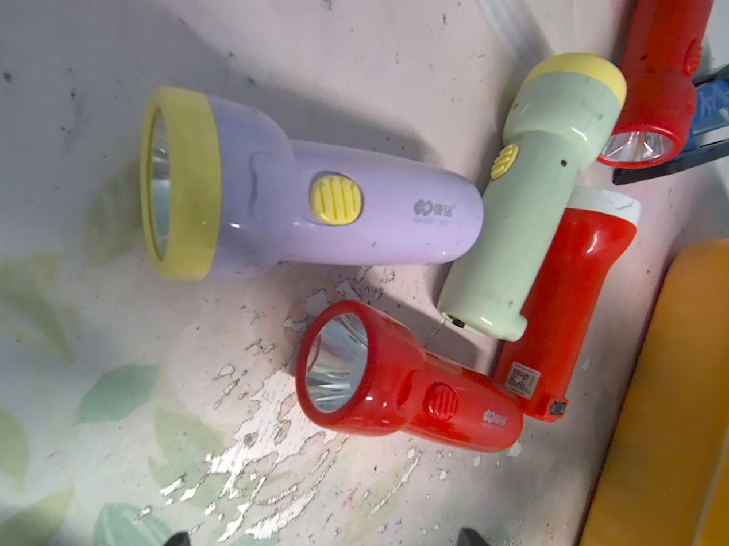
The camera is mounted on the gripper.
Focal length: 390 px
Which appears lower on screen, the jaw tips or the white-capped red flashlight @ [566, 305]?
The jaw tips are lower in the photo.
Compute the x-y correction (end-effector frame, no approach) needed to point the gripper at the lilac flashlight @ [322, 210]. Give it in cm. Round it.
0 centimetres left / 6 centimetres up.
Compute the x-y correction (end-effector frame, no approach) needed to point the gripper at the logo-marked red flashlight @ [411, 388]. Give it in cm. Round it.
3 centimetres right / 1 centimetre up.
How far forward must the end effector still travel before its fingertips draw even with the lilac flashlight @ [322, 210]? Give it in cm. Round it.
5 centimetres.
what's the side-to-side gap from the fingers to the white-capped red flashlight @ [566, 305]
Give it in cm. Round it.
13 centimetres right.
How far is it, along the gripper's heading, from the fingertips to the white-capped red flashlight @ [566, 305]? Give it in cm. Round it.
12 centimetres.
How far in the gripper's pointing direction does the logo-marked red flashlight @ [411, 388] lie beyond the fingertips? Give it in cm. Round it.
5 centimetres.
